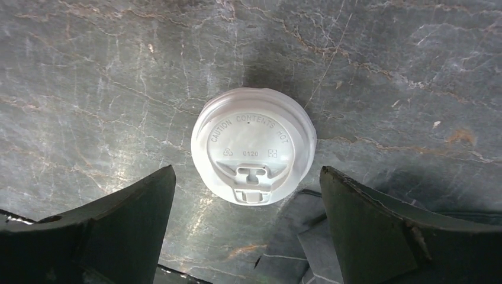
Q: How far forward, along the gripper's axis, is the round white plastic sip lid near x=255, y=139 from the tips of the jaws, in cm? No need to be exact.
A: Still 3 cm.
